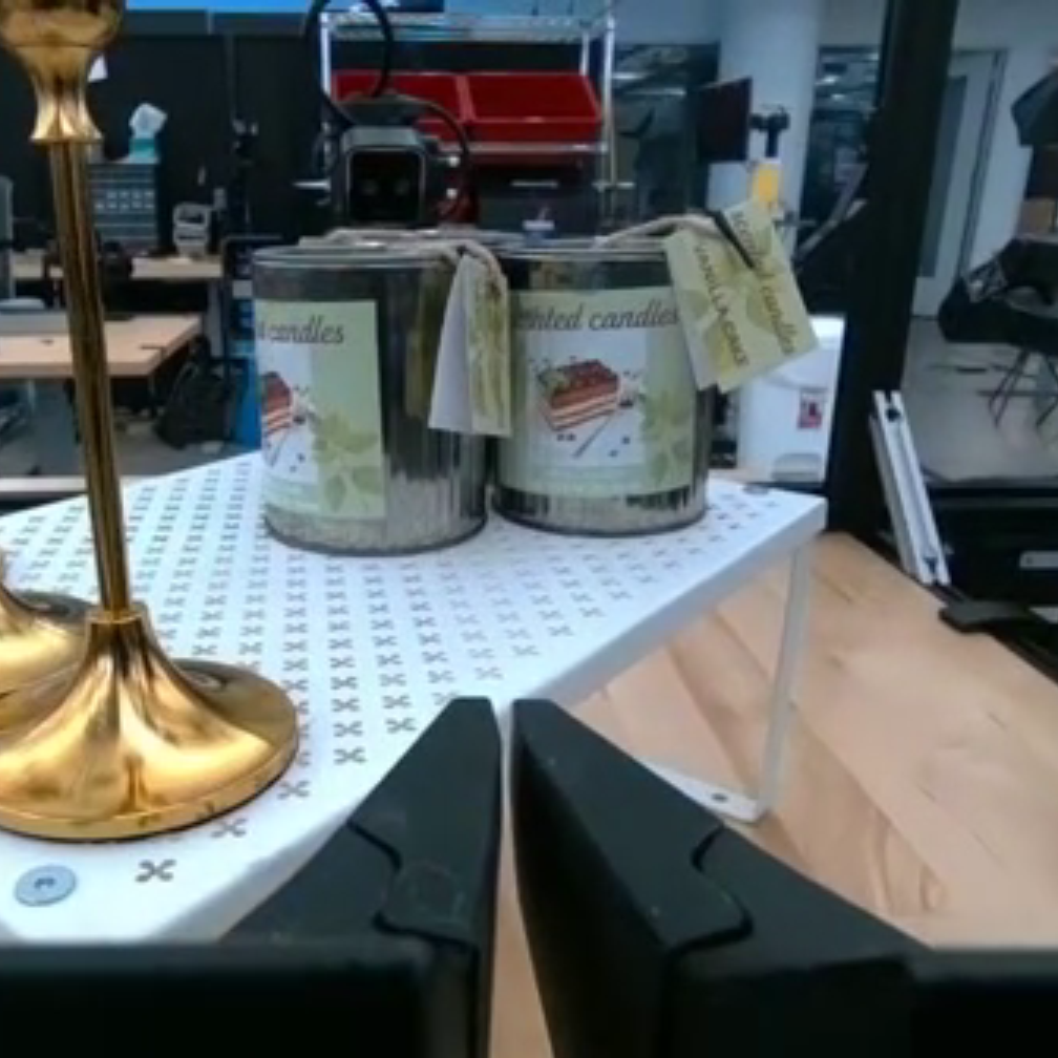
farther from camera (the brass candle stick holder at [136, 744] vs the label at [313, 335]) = the label
